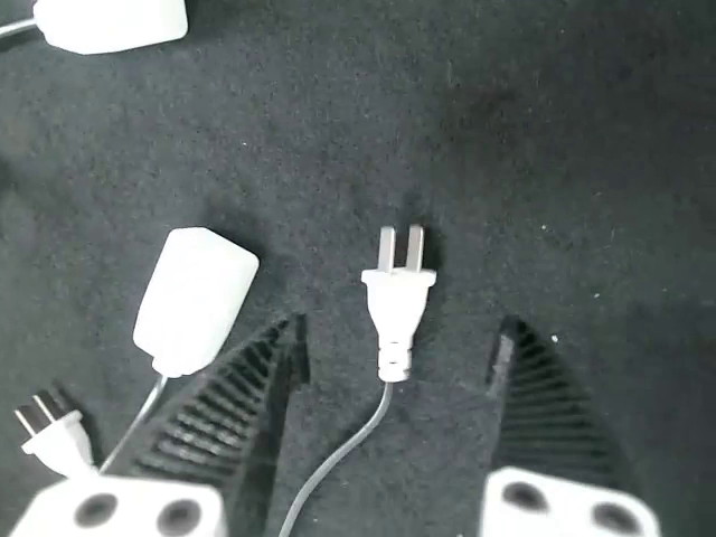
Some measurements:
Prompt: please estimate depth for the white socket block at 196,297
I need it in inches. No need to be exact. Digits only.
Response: 7

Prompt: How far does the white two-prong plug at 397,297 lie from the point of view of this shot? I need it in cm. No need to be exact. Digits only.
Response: 17

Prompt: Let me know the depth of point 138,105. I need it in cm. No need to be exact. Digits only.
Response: 19

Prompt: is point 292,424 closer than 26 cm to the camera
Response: yes

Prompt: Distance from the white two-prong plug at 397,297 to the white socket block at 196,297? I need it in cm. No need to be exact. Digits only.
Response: 7

